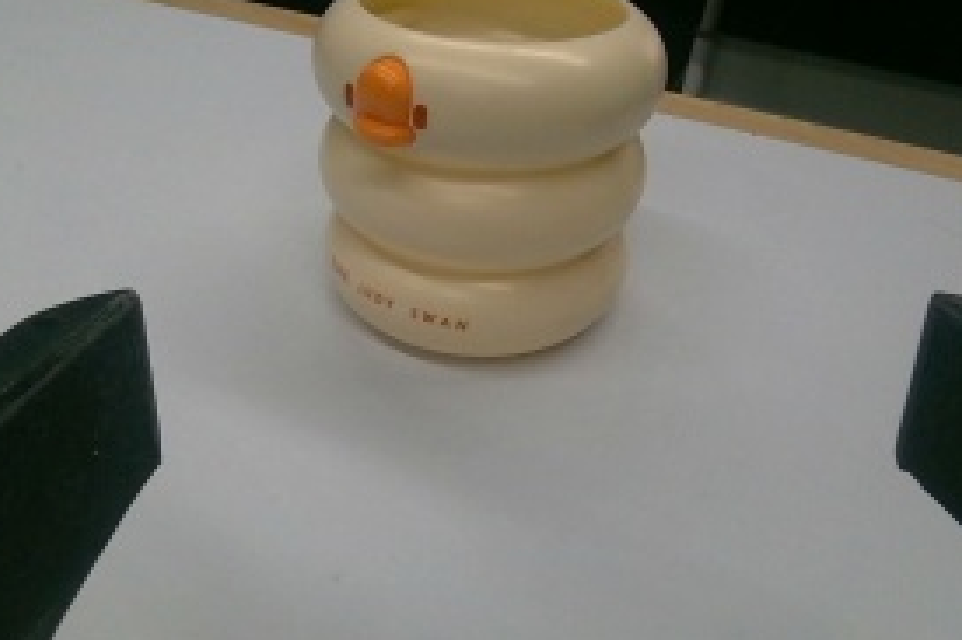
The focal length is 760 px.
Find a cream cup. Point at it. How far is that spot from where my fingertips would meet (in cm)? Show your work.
Where the fingertips would meet: pixel (524, 341), depth ~ 11.2 cm
Cream cup: pixel (487, 68), depth ~ 18.5 cm
Forward = object depth - fingertip depth = 18.5 - 11.2 = 7.3 cm
Right of the fingertips ~ -0.3 cm
Down from the fingertips ~ -6.2 cm
Straight-line distance = sqrt(forward**2 + right**2 + down**2) = sqrt(7.3**2 + (-0.3)**2 + (-6.2)**2) = 9.6 cm
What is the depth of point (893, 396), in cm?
23.6
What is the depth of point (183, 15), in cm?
51.4
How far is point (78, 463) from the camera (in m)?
0.07
